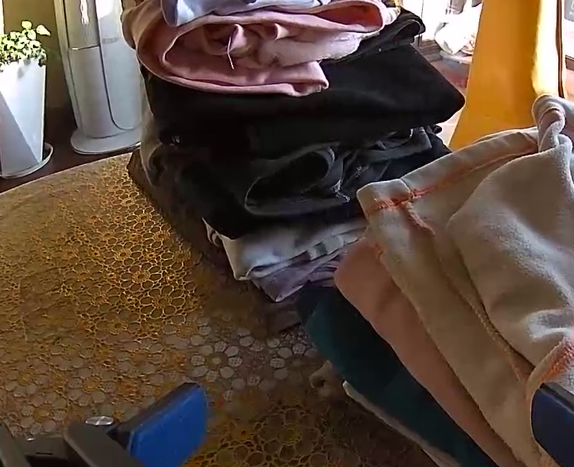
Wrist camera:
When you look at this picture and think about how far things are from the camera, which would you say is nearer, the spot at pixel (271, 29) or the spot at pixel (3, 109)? The spot at pixel (271, 29)
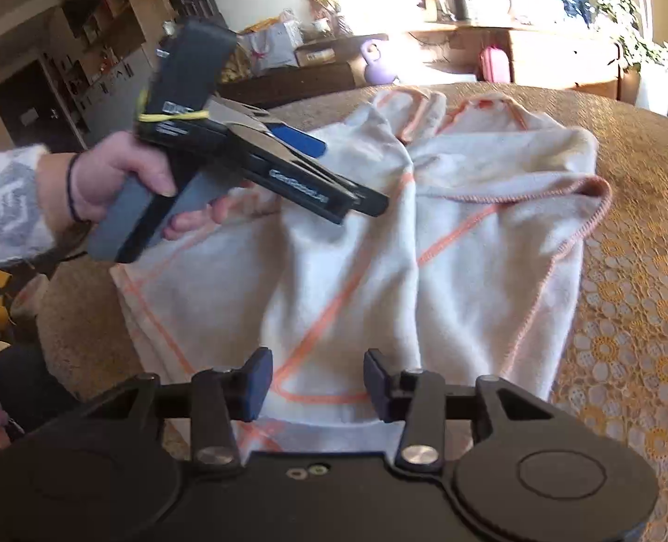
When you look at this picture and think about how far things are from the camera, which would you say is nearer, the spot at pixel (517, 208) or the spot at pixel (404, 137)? The spot at pixel (517, 208)
